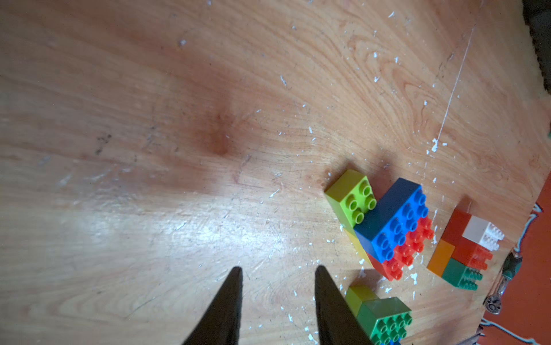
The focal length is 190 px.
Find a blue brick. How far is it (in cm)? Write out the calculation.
Pixel: (393, 218)
Opposite edges: (377, 205), (408, 231)
Size in the image = √((408 − 377)² + (231 − 205)²) = 40 px
Physical size ≈ 3.5 cm
Distance from the camera = focal length × physical size / size in the image = 190 × 3.5 / 40 = 16.6 cm
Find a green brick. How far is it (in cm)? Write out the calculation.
Pixel: (462, 276)
Opposite edges: (457, 287), (466, 266)
Size in the image = √((466 − 457)² + (287 − 266)²) = 23 px
Physical size ≈ 2.9 cm
Distance from the camera = focal length × physical size / size in the image = 190 × 2.9 / 23 = 24.0 cm
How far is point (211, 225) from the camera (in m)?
0.132
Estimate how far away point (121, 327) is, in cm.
12.2
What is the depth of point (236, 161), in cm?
12.9
